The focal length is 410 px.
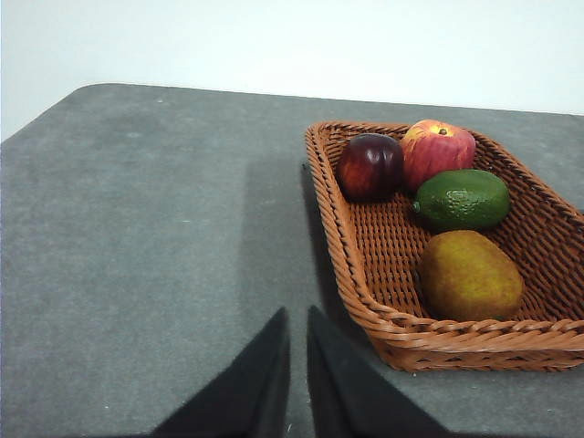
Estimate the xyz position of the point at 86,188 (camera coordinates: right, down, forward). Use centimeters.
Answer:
(-20.2, -3.0, 39.7)

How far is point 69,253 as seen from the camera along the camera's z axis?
31.5cm

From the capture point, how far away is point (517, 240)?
34.0 centimetres

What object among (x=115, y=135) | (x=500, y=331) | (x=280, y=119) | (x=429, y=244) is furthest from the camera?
(x=280, y=119)

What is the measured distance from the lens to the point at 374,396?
7.7 centimetres

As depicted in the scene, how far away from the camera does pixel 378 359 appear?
256 millimetres

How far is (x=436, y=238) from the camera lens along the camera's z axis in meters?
0.294

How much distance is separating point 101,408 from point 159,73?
580 millimetres

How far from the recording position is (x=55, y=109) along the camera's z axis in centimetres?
56.3

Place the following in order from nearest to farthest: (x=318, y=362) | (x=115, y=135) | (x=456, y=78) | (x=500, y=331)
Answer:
1. (x=318, y=362)
2. (x=500, y=331)
3. (x=115, y=135)
4. (x=456, y=78)

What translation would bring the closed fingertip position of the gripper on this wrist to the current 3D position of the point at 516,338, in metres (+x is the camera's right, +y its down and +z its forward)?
(0.105, 0.028, 0.078)

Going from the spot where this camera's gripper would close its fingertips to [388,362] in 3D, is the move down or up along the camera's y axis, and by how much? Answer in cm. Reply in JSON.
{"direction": "down", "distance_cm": 5.6}

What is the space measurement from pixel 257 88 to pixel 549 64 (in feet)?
1.634

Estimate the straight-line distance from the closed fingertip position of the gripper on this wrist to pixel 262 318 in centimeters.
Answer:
15.9

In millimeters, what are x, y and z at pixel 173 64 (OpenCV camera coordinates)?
(-200, -249, 667)

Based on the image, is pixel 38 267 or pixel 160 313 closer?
pixel 160 313

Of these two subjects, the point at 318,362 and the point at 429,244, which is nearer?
the point at 318,362

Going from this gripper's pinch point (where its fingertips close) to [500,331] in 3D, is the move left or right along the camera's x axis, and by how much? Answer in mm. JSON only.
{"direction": "right", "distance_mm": 97}

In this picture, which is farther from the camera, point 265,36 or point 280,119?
point 265,36

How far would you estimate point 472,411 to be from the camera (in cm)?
23.2

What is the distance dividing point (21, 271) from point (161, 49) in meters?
0.470

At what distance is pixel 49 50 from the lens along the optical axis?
63.9 cm

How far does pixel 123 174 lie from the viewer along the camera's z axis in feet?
1.397

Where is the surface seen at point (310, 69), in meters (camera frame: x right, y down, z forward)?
(0.020, -0.249, 0.688)

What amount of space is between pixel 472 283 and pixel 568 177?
0.371m

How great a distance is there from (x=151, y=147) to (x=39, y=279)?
9.20 inches
